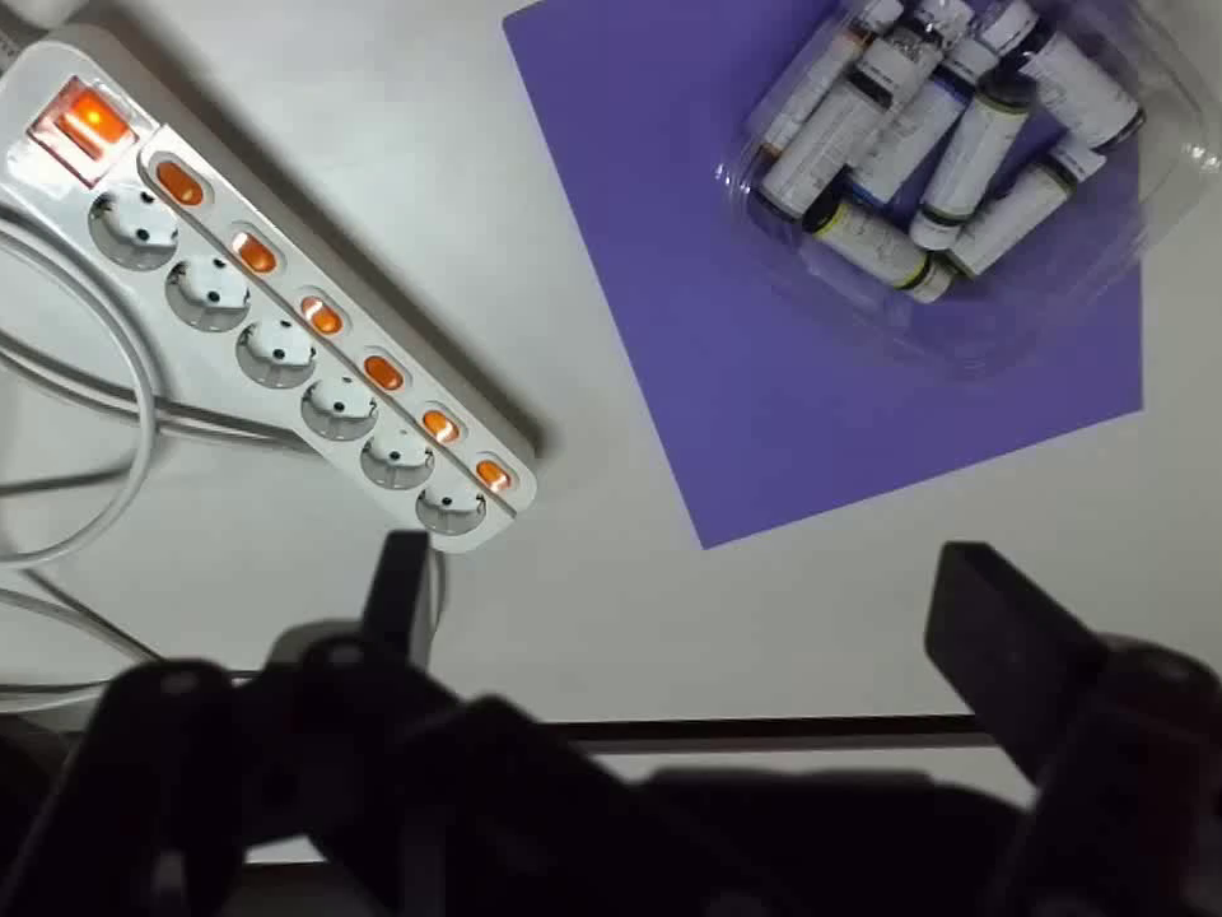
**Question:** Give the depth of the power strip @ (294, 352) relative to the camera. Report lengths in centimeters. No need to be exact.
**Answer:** about 48 cm

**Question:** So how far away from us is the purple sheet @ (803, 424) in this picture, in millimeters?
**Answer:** about 537 mm

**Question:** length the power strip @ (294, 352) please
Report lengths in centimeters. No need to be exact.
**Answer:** about 32 cm

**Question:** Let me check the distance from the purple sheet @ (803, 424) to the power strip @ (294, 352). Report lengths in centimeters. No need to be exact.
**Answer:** about 29 cm

